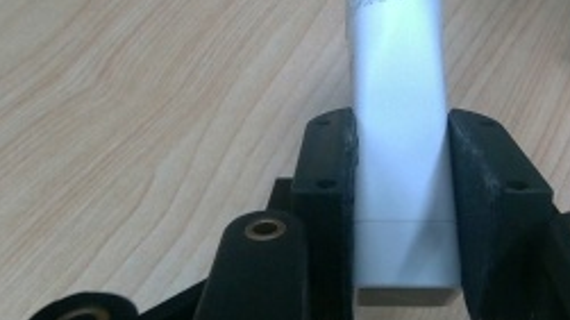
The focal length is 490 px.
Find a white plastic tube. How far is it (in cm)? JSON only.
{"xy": [405, 239], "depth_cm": 8.3}
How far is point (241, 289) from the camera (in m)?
0.060
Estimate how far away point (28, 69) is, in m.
0.191
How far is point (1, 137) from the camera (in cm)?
17.5
